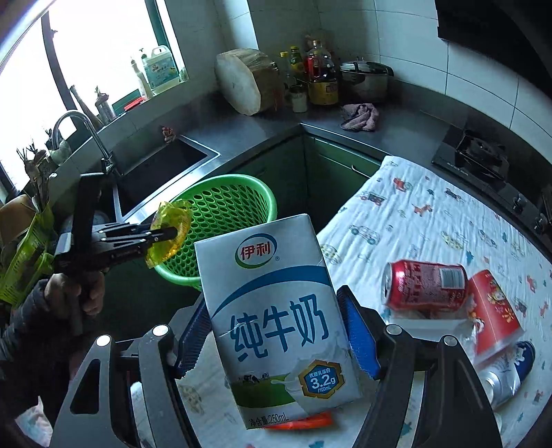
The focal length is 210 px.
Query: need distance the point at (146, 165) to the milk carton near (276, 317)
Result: Looks like 91.7 centimeters.
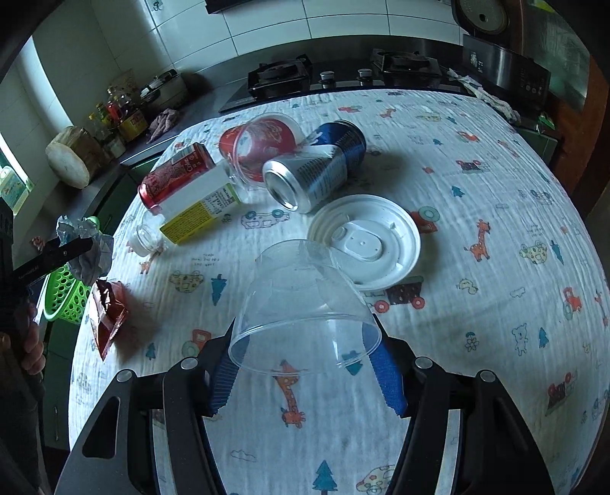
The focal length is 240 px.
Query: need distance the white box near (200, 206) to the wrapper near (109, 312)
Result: Looks like 16.5 centimeters.
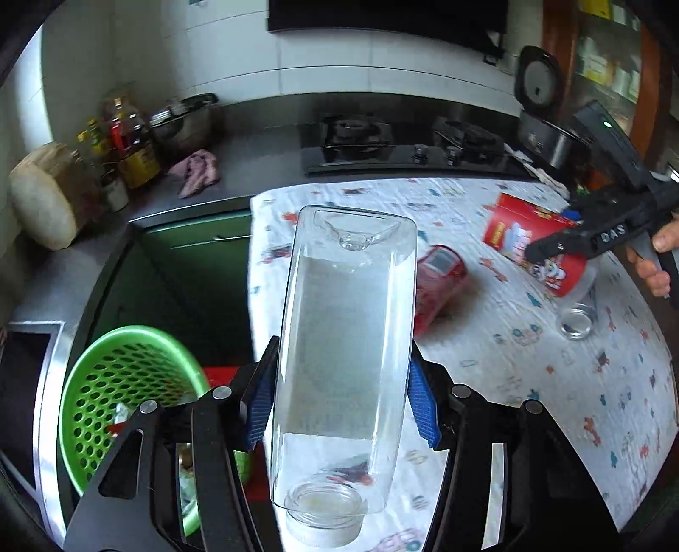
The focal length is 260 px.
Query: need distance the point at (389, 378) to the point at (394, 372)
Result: Looks like 0.3 centimeters.
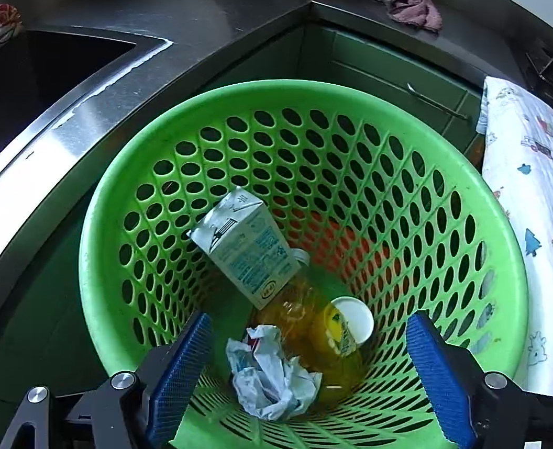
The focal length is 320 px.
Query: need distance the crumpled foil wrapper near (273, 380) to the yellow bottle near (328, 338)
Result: Looks like 7.8 centimeters.
